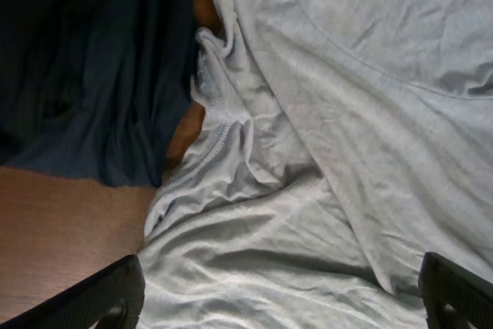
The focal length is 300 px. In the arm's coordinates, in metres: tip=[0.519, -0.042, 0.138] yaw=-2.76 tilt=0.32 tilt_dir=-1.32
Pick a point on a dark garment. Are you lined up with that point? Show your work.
Dark garment: at (93, 58)
Going straight down, the gripper lands at: (274, 182)
Offset right in the image ≈ -0.109 m
Offset up in the image ≈ 0.083 m
Image right, in the arm's axes = (cos(yaw), sin(yaw)) = (cos(-2.76), sin(-2.76)) = (-0.928, -0.372)
Image up, in the arm's axes = (-sin(yaw), cos(yaw)) = (0.372, -0.928)
Move = offset right × image right + offset up × image up = -0.109 × (-0.928, -0.372) + 0.083 × (0.372, -0.928) = (0.132, -0.036) m
Target = tip + move = (0.519, -0.042) + (0.132, -0.036) = (0.651, -0.078) m
Length of the move = √(0.132² + (-0.036)²) = 0.137 m
Lined up (within 0.02 m)? 0.137 ≥ 0.02, so no
